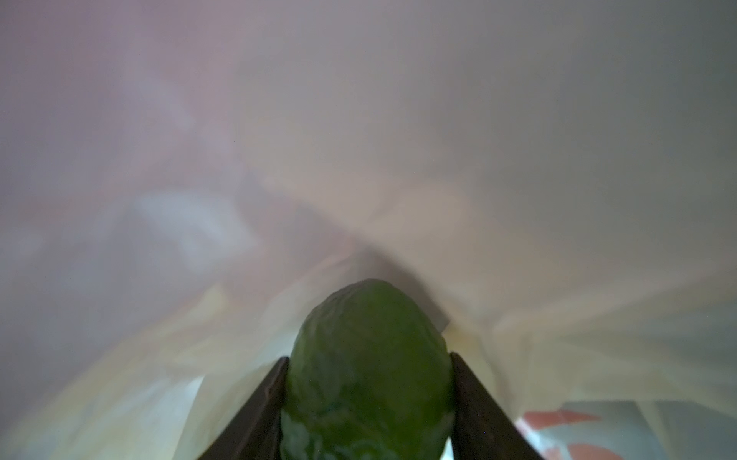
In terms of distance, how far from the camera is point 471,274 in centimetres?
12.0

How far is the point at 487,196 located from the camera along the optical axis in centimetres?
12.0

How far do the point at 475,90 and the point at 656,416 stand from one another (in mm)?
140

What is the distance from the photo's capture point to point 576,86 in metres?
0.110

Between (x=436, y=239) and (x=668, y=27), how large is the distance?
0.117 meters

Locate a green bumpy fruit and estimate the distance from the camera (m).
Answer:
(367,318), 0.075 m

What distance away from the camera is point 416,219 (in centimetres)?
13.2

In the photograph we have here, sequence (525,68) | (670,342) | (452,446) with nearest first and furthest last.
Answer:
(452,446) < (670,342) < (525,68)

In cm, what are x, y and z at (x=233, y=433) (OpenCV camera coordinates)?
(-3.1, 4.6, 6.1)

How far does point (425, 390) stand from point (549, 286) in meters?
0.074

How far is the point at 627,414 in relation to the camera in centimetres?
9.6

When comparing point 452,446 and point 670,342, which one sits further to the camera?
point 670,342

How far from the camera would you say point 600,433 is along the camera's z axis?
9.8cm

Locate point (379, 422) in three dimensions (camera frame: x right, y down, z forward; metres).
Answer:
(0.004, 0.046, 0.063)

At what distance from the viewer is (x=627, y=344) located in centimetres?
9.7

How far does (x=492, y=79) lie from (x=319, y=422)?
0.475 feet

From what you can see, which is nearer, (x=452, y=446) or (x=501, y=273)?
(x=452, y=446)

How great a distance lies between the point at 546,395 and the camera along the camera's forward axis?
0.345ft
